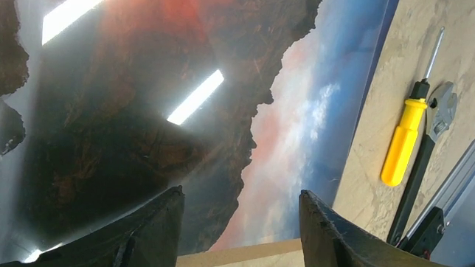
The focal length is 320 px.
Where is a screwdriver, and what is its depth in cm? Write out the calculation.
Location: (406, 130)
Endpoints: (388, 185), (441, 27)
Apparent span = √((441 - 388)² + (185 - 27)²) = 167 px
True span ≈ 15.3 cm
Depth = focal length · true span / apparent span = 320 · 15.3 / 167 = 29.3 cm
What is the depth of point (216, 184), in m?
0.177
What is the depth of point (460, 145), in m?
0.420
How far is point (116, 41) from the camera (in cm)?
12.5
